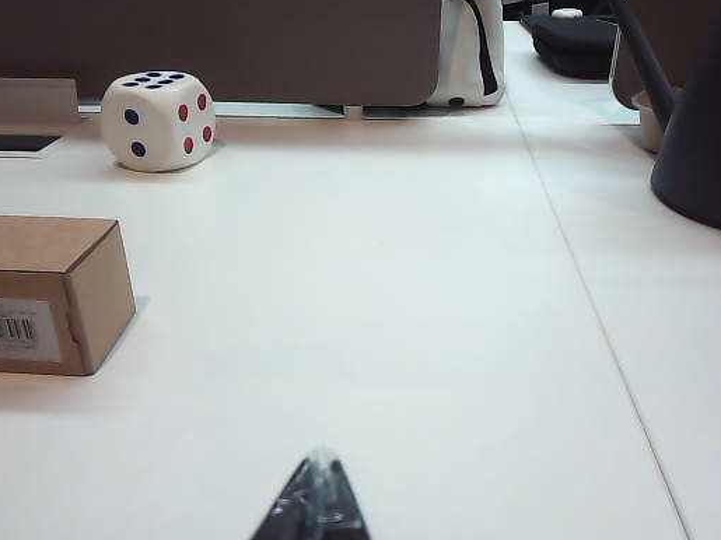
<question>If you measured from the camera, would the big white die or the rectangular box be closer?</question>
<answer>The rectangular box</answer>
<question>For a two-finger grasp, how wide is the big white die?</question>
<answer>About 10.7 cm</answer>
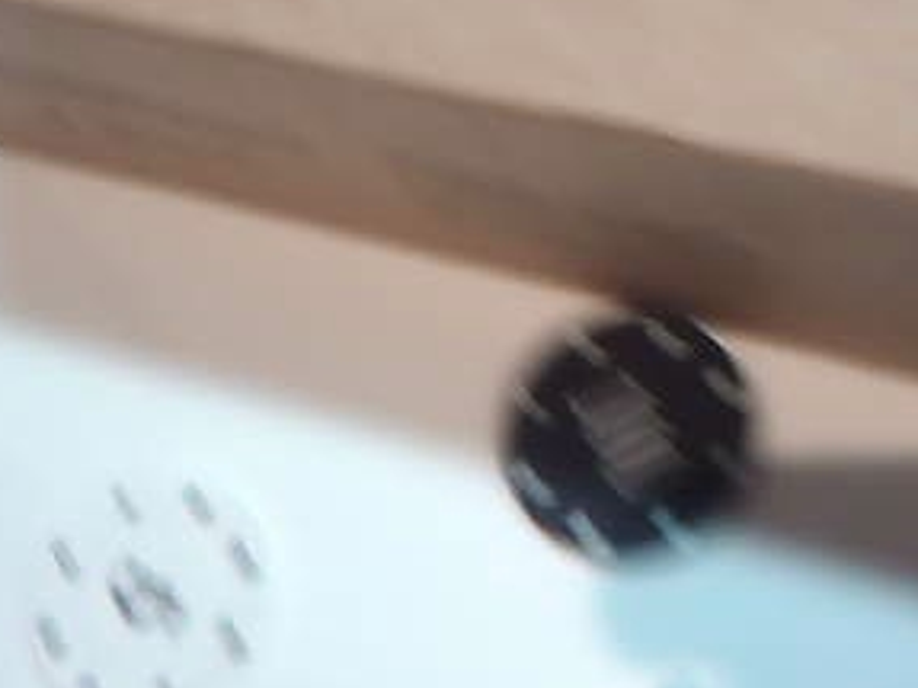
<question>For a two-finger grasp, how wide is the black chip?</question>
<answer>About 3.7 cm</answer>
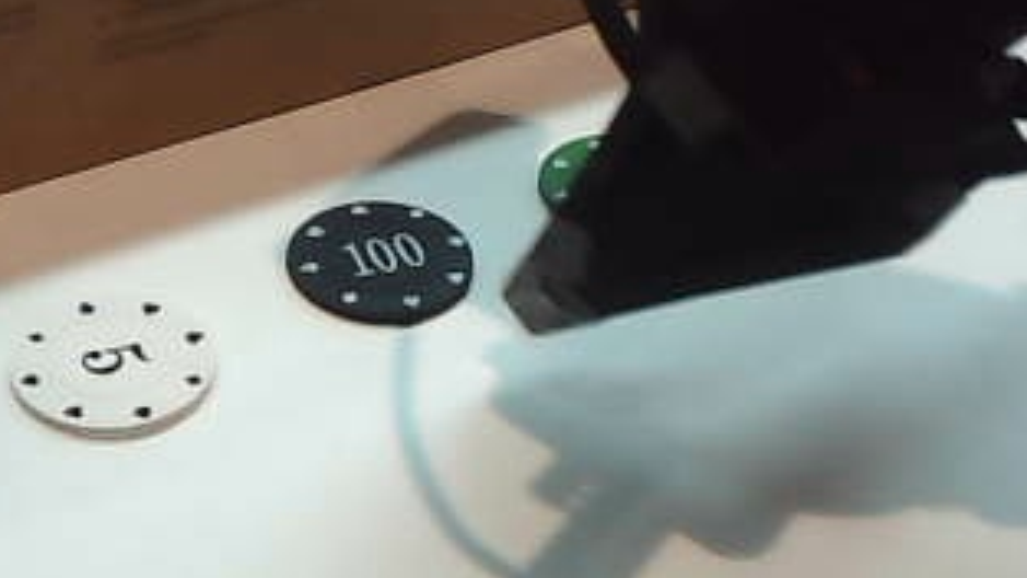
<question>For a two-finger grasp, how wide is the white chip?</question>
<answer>About 3.8 cm</answer>
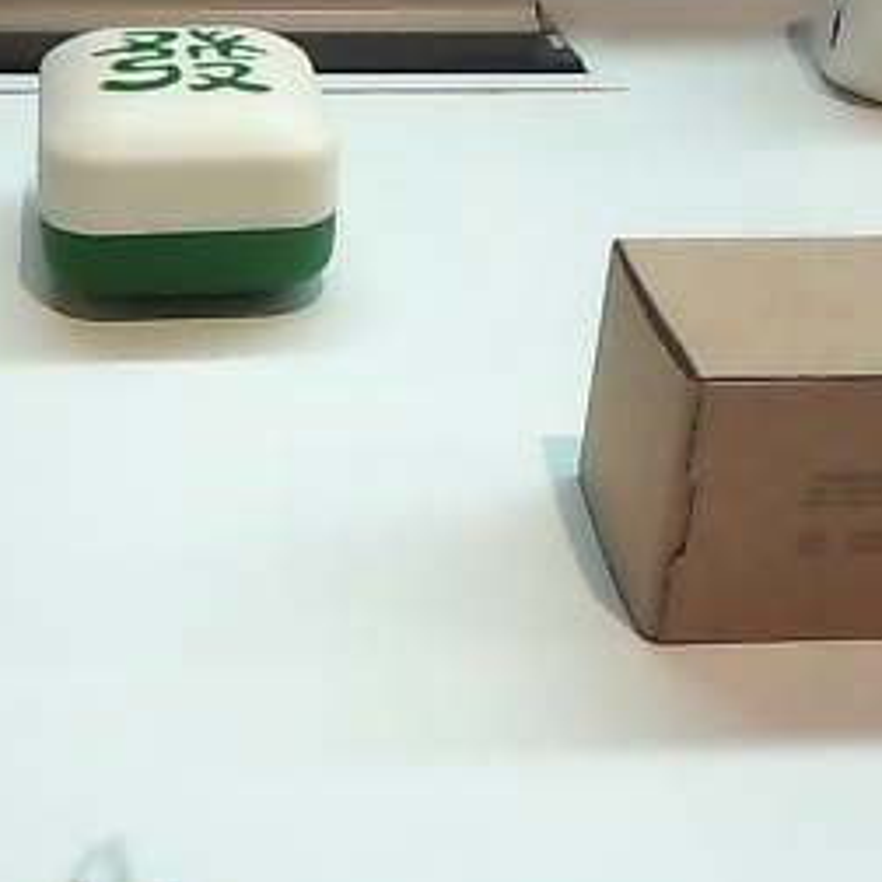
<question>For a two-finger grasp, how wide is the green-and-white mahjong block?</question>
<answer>About 8.2 cm</answer>
